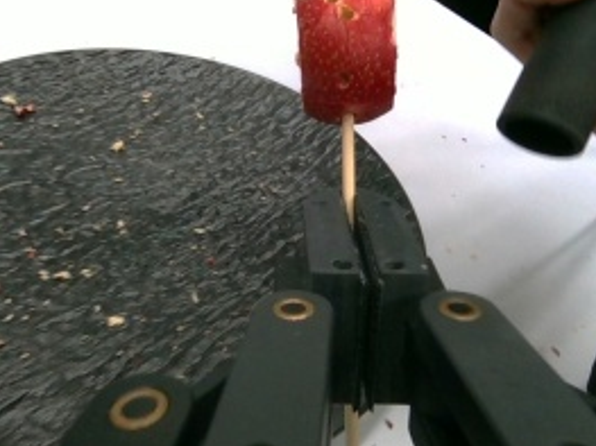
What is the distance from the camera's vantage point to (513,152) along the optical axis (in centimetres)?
32.4

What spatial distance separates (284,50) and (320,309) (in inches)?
11.81

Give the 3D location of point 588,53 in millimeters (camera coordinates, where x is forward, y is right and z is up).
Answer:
(125, 75, 44)

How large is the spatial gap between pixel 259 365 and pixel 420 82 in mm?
340

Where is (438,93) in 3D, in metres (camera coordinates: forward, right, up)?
(0.358, 0.104, 0.095)

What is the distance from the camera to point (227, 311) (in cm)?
17.2

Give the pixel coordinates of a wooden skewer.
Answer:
(345,164)

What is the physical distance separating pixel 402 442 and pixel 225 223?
4.08 inches

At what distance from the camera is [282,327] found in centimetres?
6.8

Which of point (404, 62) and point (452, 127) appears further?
point (404, 62)

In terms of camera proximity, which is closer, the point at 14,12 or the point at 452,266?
the point at 452,266

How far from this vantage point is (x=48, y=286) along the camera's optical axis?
16.0 cm

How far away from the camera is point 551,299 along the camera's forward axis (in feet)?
0.770

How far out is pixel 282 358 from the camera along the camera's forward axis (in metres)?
0.062

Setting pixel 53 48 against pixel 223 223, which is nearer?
pixel 223 223

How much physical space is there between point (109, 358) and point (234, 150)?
11.6 centimetres

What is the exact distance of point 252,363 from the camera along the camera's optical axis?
61 millimetres

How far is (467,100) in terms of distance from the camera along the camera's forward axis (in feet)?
1.192
